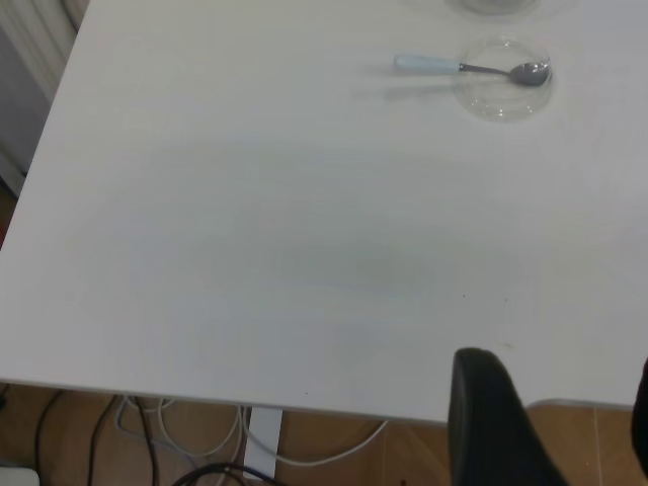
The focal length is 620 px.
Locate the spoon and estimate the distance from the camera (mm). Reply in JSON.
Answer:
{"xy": [466, 68], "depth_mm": 569}

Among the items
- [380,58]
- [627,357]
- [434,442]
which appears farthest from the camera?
[434,442]

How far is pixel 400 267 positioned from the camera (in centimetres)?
49.4

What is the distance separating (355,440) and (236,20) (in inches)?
30.16

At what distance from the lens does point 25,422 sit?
1.178 meters

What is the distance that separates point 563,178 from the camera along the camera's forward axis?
1.707 ft

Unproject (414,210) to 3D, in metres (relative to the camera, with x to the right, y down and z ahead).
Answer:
(0.070, -0.033, 0.515)

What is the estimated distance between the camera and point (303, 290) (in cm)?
48.9

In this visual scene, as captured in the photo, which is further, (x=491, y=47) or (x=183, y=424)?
(x=183, y=424)

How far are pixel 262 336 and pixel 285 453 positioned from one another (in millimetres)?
699

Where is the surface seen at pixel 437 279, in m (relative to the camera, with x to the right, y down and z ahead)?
(0.084, 0.024, 0.488)

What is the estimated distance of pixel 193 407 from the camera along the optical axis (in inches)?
46.11

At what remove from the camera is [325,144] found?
0.546m

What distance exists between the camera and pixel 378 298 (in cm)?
48.4

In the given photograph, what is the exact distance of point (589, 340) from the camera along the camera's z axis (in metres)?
0.463

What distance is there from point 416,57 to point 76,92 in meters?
0.317

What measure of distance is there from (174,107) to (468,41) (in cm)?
27.9

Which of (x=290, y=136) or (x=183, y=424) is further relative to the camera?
(x=183, y=424)
